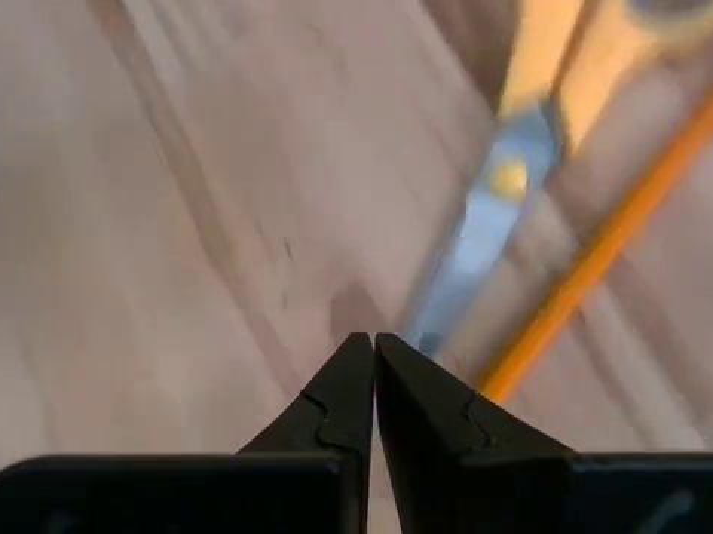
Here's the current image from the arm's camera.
[request] Determine the distance from the scissors blades at (473, 254) to the orange pencil at (606, 236). Answer in cm.
[reply] 3.4cm.
[request] What distance is the spot at (149, 260) from the camera at, in cm?
[reply] 15.7cm.
[request] Work out whether the spot at (694, 370) or the spot at (394, 472) is the more distant one.
[reply] The spot at (694, 370).
[request] What depth does the camera see the scissors blades at (473, 254) at, in cm?
[reply] 13.5cm.
